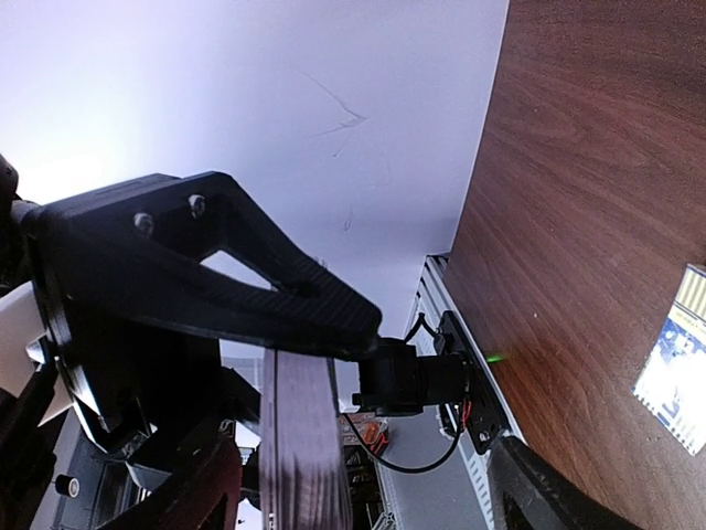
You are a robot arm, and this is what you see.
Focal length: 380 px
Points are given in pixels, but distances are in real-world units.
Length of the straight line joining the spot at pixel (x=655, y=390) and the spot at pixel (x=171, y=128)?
57.2 cm
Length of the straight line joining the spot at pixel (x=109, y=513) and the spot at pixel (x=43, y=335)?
479.1 cm
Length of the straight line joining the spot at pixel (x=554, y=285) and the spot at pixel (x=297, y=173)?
35.8 cm
